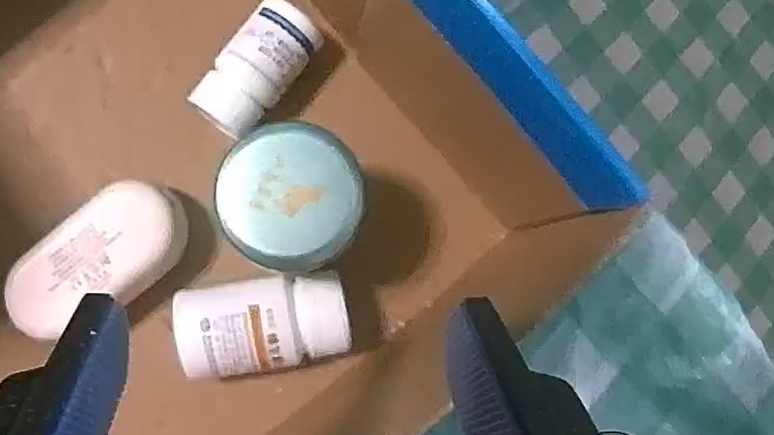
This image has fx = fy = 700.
Does the width of the white jar at (272, 321) exceed 0.07 metres? -> no
From this vantage point, how far off is the white jar at (272, 321)? -> about 0.224 metres
What is the longest dimension of the white jar at (272, 321)? -> about 0.057 metres
